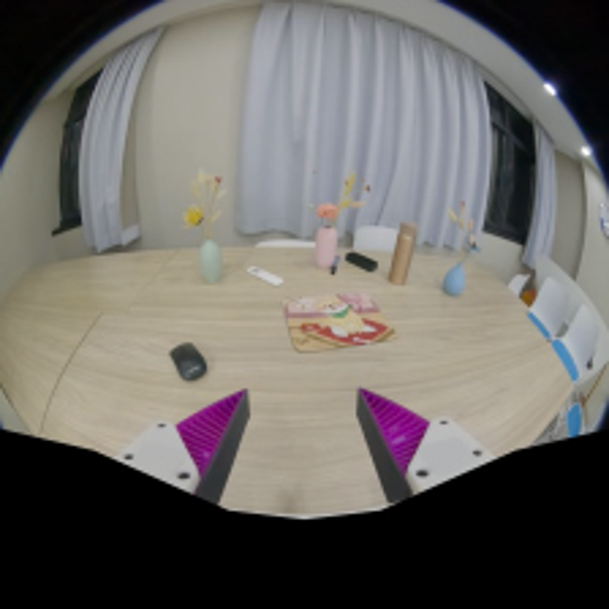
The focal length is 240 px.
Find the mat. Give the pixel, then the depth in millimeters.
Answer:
[338, 324], 571 millimeters

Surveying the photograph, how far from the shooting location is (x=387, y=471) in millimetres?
79

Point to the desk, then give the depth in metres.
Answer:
(110, 381), 0.345 metres

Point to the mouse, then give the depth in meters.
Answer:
[188, 360], 0.400 meters

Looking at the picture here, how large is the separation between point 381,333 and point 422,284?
15.20 inches

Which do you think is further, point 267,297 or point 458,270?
point 458,270

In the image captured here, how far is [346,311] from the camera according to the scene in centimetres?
62.2

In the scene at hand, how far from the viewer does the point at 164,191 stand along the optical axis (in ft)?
3.635

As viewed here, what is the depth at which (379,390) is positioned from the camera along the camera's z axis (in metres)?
0.420

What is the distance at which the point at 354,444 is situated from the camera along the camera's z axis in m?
0.324

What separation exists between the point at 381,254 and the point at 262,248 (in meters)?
0.525

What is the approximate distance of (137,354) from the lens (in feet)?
1.391

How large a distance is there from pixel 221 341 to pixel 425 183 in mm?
1429

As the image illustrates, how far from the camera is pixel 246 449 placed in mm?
304

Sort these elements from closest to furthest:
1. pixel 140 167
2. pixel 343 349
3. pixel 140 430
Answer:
pixel 140 430, pixel 343 349, pixel 140 167

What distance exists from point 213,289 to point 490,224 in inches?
81.06

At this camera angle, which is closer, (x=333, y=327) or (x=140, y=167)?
(x=333, y=327)

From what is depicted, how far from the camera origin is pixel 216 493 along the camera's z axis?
0.069 meters

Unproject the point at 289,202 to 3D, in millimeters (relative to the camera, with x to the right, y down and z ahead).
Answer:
(-85, -561, 1239)

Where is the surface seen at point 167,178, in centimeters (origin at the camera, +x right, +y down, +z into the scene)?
(-80.0, -73.0, 106.4)
